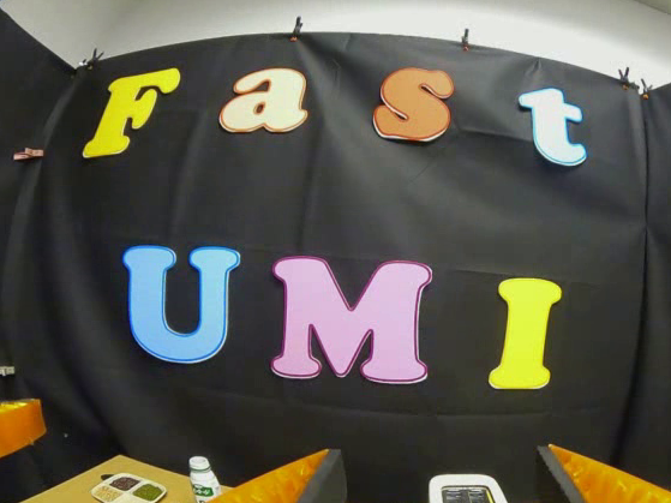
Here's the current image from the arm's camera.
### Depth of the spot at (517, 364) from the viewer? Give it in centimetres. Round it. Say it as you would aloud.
eighty-three centimetres

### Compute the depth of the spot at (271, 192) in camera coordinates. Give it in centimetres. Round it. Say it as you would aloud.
ninety-eight centimetres

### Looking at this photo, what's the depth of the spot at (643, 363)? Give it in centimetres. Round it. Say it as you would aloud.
seventy-seven centimetres

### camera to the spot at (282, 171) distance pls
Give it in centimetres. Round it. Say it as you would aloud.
ninety-nine centimetres

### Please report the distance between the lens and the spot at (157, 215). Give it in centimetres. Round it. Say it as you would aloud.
ninety-six centimetres

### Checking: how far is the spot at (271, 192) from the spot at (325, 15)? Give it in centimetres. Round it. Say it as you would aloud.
eighty-five centimetres

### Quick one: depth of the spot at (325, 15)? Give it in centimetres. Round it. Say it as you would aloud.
one hundred nineteen centimetres

